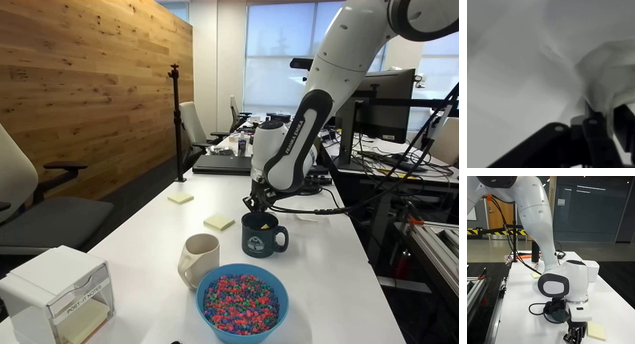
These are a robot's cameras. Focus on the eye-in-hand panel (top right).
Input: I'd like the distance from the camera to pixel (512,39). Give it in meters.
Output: approx. 0.155 meters
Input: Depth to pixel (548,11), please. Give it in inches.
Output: approx. 5.5 inches
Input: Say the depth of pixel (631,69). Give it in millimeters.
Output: approx. 147 millimeters
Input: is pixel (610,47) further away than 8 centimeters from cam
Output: yes
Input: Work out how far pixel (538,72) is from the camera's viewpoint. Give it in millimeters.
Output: approx. 167 millimeters
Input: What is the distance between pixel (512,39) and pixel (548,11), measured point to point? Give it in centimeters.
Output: approx. 3.1 centimeters
